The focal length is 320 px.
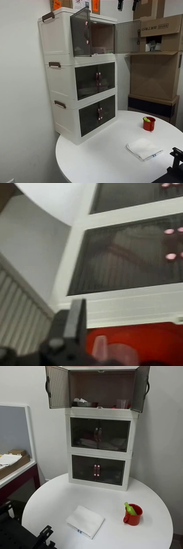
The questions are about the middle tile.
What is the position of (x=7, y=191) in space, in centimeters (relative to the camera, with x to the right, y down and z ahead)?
(-44.7, -44.6, 177.3)

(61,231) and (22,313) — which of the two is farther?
(61,231)

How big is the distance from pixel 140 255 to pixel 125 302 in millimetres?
121

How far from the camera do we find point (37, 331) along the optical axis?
0.482m

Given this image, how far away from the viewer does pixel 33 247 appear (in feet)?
4.357

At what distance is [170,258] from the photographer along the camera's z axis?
1.767 ft

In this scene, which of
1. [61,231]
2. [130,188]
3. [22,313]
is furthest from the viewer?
[61,231]

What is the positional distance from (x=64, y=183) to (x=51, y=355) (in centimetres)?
91.8

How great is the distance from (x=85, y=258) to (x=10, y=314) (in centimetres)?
23.0

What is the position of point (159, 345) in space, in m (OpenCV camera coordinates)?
(0.113, 0.118, 0.527)

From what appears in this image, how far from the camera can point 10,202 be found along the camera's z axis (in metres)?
1.721

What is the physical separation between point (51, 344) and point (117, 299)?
0.390m

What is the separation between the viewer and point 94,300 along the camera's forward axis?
51.7 centimetres

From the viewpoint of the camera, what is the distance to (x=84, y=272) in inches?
23.43

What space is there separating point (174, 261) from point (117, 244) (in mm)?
133

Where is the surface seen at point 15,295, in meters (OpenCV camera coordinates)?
(-0.104, 0.029, 0.453)

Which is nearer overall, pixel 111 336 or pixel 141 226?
pixel 111 336

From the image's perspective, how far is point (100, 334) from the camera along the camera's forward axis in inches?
20.59

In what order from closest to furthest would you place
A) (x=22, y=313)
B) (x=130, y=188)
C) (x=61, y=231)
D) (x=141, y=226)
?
(x=22, y=313), (x=141, y=226), (x=130, y=188), (x=61, y=231)

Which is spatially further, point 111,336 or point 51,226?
point 51,226

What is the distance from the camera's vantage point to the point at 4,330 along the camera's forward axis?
0.418 m

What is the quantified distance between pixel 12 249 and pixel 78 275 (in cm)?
84.1

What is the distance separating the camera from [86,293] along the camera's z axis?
1.807 ft
